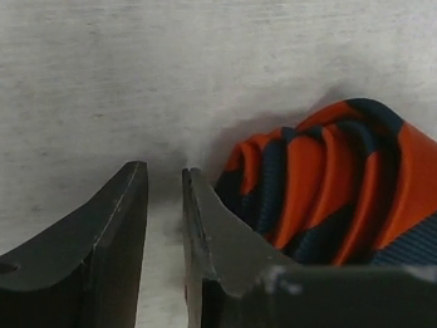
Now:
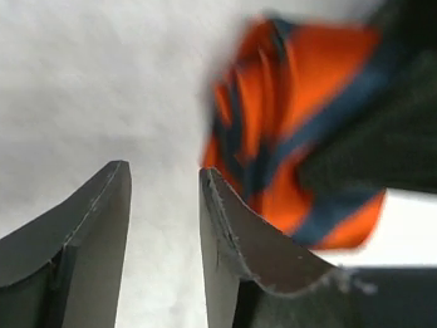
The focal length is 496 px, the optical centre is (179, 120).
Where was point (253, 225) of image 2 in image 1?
on the gripper
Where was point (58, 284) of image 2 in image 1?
on the gripper
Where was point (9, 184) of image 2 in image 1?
out of view
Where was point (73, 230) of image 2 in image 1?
on the gripper
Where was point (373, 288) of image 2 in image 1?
on the gripper
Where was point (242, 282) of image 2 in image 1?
on the gripper
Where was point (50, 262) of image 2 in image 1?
on the gripper
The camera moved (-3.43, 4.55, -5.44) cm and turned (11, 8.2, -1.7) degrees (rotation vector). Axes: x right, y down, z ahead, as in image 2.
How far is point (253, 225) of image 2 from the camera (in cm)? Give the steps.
In image 1: it moves with the camera, so can't triangulate
Estimated depth ≈ 9.5 cm
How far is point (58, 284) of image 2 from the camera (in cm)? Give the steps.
In image 1: it moves with the camera, so can't triangulate
Estimated depth ≈ 7.0 cm
